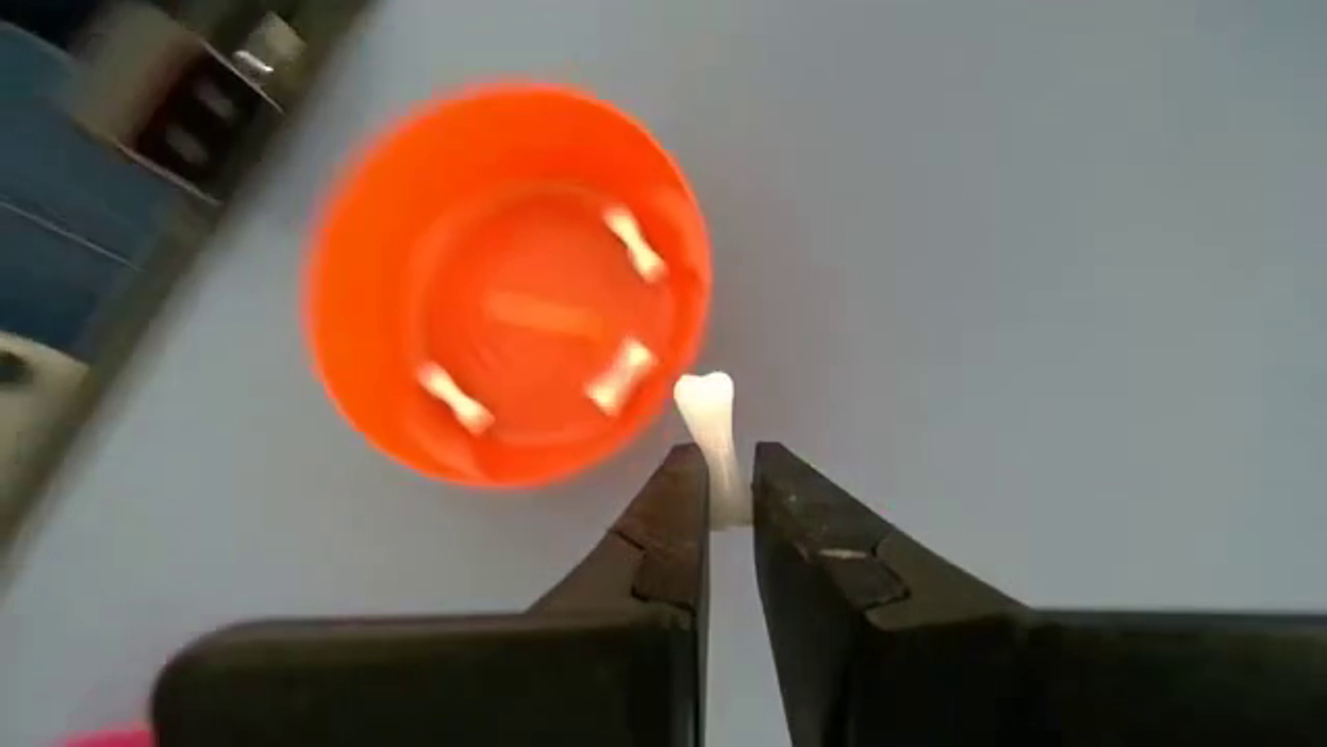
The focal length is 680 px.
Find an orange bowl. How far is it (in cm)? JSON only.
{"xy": [365, 405], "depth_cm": 19.4}
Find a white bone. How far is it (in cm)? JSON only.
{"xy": [708, 424], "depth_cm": 10.4}
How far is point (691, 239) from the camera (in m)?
0.19
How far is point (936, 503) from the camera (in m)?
0.21
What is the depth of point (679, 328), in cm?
20.6
